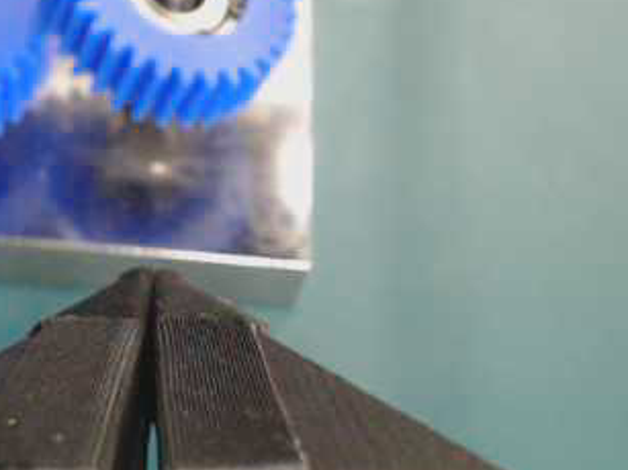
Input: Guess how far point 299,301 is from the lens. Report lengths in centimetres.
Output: 38
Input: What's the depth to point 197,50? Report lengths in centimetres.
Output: 33
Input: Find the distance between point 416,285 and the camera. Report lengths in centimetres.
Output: 39
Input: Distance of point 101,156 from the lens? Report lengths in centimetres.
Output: 37
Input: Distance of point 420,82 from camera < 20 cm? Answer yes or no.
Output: No
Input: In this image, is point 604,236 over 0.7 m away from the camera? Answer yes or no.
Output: No
